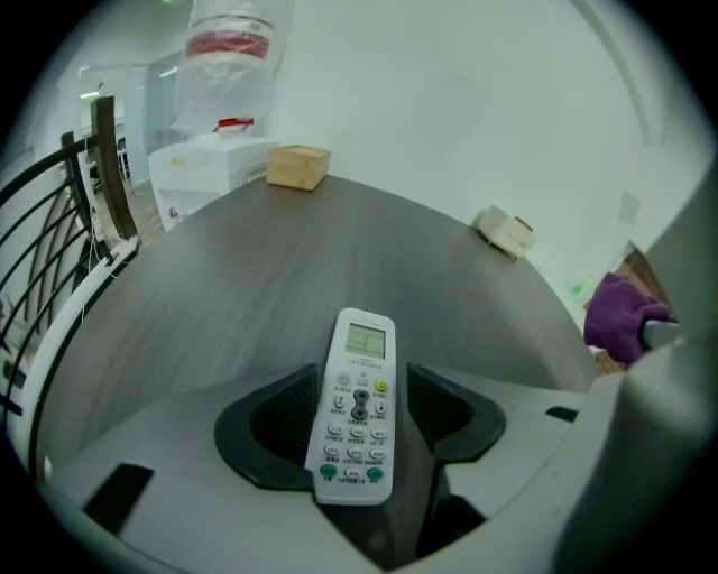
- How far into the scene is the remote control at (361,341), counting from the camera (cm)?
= 12.5
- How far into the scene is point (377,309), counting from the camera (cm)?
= 17.2
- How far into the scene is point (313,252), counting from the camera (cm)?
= 20.8
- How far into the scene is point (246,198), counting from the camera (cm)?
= 26.9
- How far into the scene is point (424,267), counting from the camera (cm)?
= 26.0
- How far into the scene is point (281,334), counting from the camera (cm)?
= 12.5
